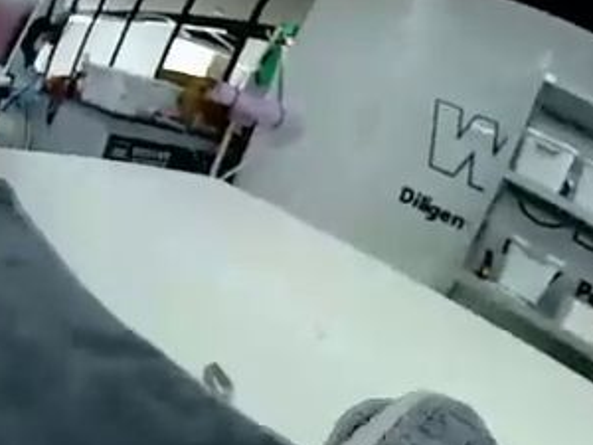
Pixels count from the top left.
Which is closer to the camera if you compare point (323, 105) and point (301, 226)?
point (301, 226)
How far is point (348, 95) from where the picture was taken? (Unit: m) Digits only.
2.75
Please tell me the depth of point (327, 230) as seen from the camera. (Unit: m) Digits only.
2.84
How far back from the lens is point (465, 368)? (Unit: m) Digits only.
0.52
What's the camera's distance to point (14, 386)? (Unit: m) Digits only.
0.18
is the camera less than 4 metres away from point (485, 42)
(yes/no)
yes
Next, the distance between point (14, 386) and point (348, 95). (Unit: m) Digits only.
2.78
